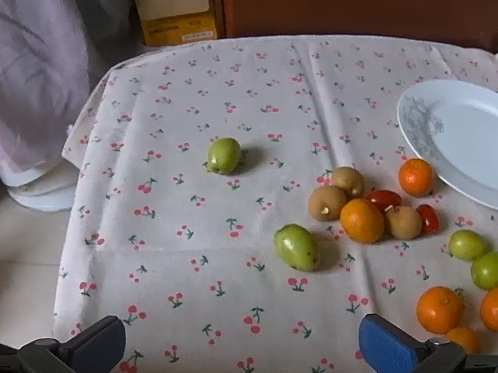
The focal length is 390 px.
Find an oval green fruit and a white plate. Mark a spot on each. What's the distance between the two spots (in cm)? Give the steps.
Oval green fruit: pixel (295, 246), depth ≈ 25.9 cm
White plate: pixel (481, 143), depth ≈ 34.0 cm
Difference across the image ≈ 23.5 cm
Depth difference = 34.0 - 25.9 = 8.1 cm
Distance = sqrt(difference across the image^2 + depth difference^2) = sqrt(23.5^2 + 8.1^2) = 24.9 cm
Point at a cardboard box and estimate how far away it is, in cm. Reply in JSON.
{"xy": [175, 9], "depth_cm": 55.0}
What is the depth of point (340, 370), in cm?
22.5
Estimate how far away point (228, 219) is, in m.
0.301
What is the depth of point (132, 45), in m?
0.610
